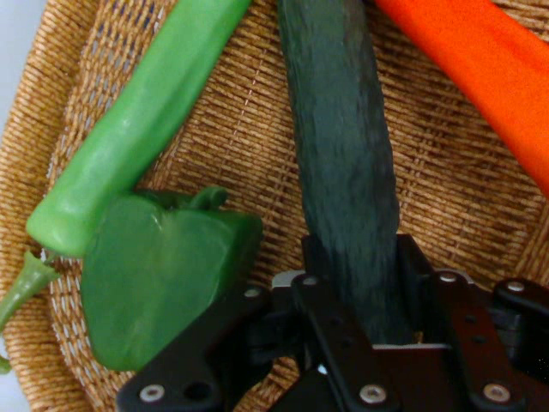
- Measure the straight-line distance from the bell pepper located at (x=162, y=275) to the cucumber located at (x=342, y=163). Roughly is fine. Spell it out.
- Eighty-four millimetres
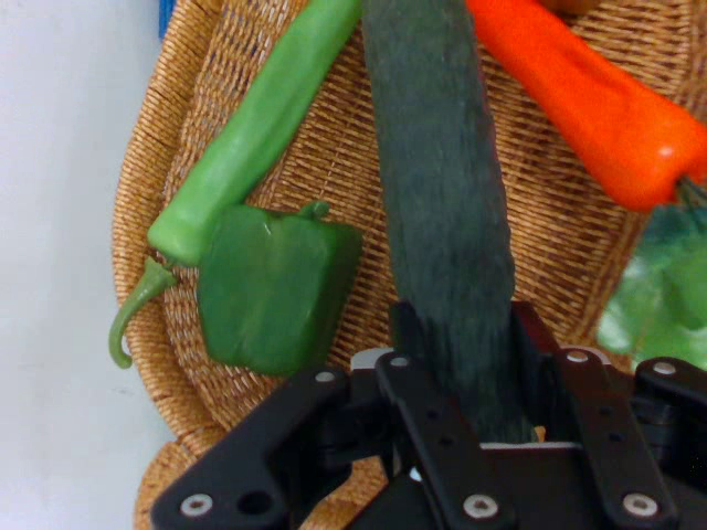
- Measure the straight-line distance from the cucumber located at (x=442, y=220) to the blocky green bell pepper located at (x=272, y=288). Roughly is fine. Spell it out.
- One hundred thirty-one millimetres
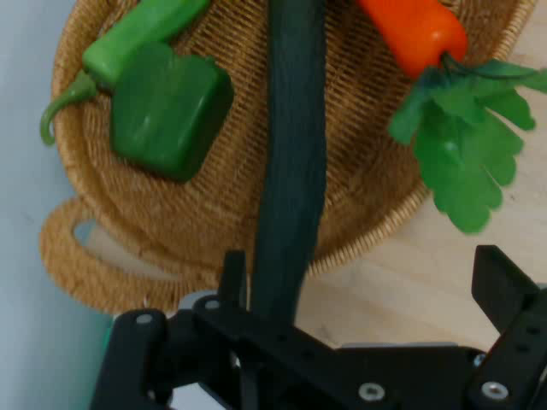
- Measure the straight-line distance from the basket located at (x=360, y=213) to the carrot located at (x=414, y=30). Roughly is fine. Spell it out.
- One hundred fourteen millimetres
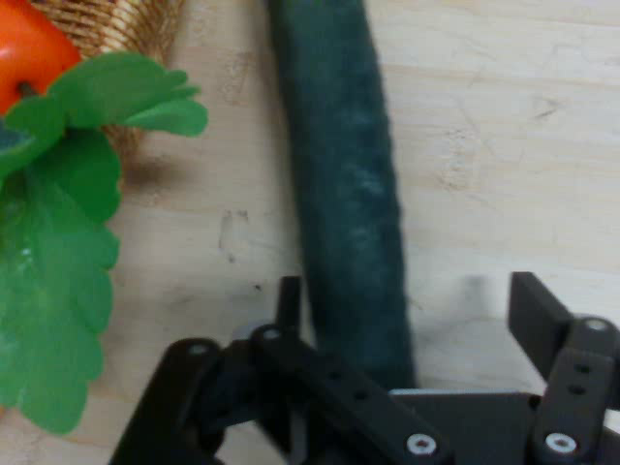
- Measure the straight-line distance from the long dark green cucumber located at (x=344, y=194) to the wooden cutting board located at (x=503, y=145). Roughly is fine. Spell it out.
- Seventy millimetres
